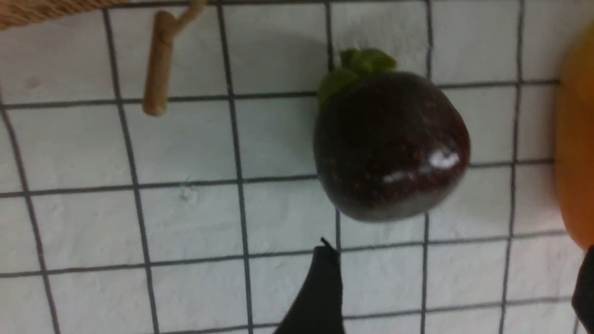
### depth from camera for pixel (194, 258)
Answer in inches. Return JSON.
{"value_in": 8}

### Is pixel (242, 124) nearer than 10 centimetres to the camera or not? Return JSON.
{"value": false}

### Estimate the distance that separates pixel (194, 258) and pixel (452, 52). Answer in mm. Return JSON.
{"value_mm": 162}

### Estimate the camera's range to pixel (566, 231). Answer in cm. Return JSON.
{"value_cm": 22}

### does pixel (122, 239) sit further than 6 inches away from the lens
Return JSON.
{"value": true}

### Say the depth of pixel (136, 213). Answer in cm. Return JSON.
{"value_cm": 20}

